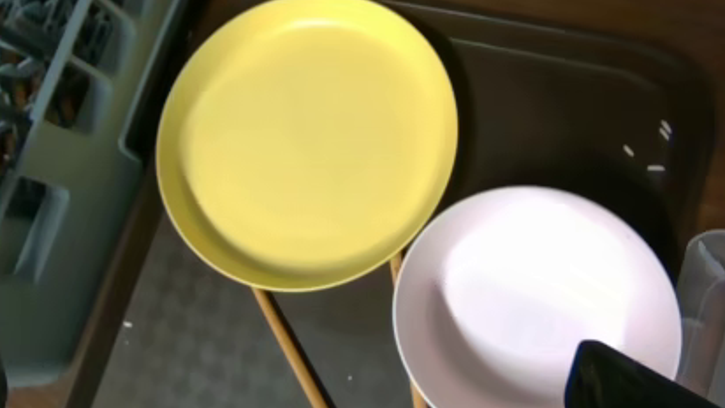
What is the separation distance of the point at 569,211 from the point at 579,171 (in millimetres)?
51

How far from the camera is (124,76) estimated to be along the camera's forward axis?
339mm

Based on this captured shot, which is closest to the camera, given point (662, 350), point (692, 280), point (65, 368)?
point (662, 350)

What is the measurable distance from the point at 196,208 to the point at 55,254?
0.090 meters

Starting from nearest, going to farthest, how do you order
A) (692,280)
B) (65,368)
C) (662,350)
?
(662,350)
(692,280)
(65,368)

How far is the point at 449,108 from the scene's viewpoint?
1.073 ft

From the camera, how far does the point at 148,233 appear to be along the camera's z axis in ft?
1.210

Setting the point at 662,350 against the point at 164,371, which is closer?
the point at 662,350

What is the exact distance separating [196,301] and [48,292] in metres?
0.091

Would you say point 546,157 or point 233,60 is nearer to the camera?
point 546,157

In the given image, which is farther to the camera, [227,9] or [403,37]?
[227,9]

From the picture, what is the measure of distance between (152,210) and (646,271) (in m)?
0.284

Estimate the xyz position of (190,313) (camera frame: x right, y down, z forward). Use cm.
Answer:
(-10.9, 7.0, 35.3)

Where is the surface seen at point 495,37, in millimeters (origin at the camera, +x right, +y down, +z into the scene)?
(77, -99, 348)

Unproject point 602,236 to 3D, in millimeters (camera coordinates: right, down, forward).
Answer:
(109, 15, 283)

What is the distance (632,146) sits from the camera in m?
0.323

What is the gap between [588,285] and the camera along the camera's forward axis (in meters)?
0.305

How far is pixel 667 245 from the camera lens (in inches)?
12.23

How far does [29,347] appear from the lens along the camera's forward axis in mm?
327

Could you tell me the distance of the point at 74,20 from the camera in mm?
294

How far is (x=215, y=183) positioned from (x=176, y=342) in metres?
0.103

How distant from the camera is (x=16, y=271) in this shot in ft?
0.999

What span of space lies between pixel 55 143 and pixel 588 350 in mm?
298
